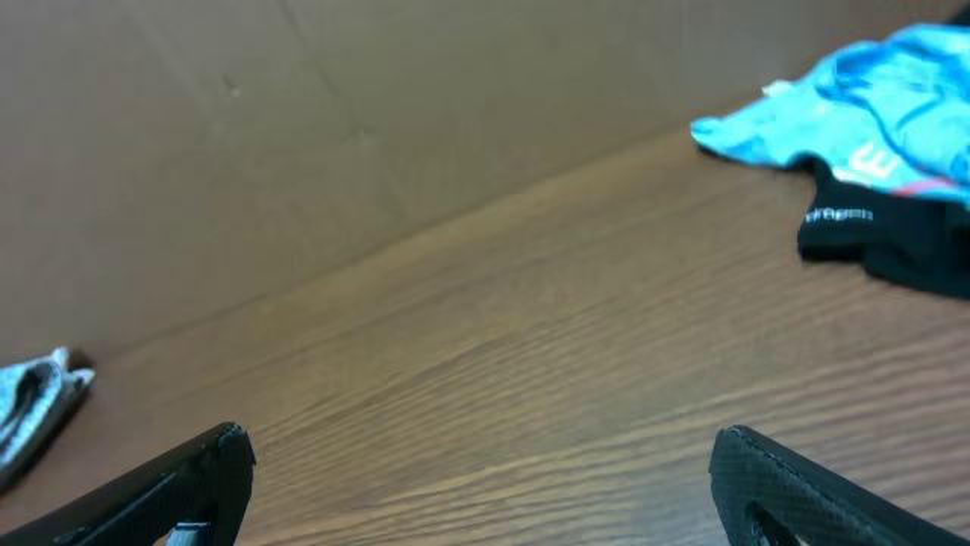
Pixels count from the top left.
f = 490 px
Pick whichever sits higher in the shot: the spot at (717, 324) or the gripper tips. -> the spot at (717, 324)
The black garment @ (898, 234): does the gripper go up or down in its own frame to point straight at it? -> down
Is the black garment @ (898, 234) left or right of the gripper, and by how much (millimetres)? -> 263 to the right
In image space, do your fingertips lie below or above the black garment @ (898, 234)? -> below
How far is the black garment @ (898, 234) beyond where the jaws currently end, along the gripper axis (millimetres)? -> 221
